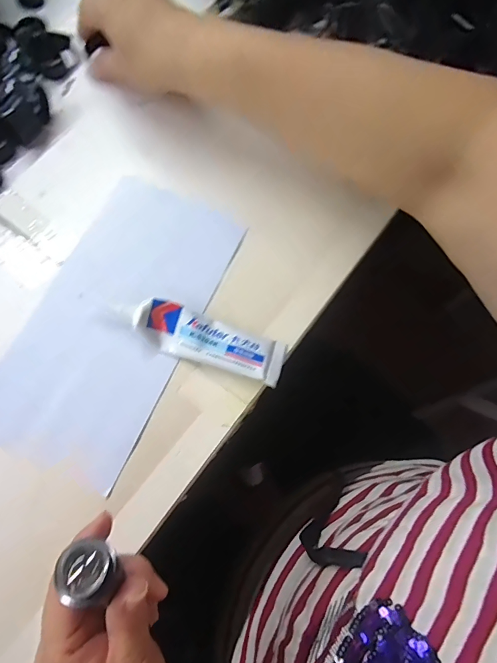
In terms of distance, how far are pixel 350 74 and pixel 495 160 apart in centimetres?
10.5

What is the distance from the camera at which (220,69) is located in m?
0.312

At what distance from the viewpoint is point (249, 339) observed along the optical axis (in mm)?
295

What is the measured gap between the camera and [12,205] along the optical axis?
327 millimetres

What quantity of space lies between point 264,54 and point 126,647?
0.367 metres

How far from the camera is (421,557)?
236 mm

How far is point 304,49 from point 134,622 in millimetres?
354

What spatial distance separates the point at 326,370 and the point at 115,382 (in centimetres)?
36.0

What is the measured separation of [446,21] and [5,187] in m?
0.414

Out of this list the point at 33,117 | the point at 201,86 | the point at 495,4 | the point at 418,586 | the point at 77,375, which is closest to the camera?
the point at 418,586

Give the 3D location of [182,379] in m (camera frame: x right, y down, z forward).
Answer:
(-0.049, 0.037, 0.288)

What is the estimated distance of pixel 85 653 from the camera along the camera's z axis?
0.173m

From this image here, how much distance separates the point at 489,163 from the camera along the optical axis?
0.824 feet

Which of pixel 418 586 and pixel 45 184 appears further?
pixel 45 184

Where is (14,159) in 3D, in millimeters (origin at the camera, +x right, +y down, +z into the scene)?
(-203, -145, 348)

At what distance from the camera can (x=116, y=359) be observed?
28.8 cm

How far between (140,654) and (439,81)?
34.9 cm

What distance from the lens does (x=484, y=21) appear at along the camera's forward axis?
1.341 feet

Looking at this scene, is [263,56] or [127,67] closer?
[263,56]

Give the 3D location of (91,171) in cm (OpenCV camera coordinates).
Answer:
(-13.7, -13.5, 35.3)

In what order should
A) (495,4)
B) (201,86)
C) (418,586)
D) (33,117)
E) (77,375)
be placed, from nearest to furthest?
1. (418,586)
2. (77,375)
3. (201,86)
4. (33,117)
5. (495,4)

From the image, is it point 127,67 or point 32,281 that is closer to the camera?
point 32,281

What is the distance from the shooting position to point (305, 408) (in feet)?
1.901
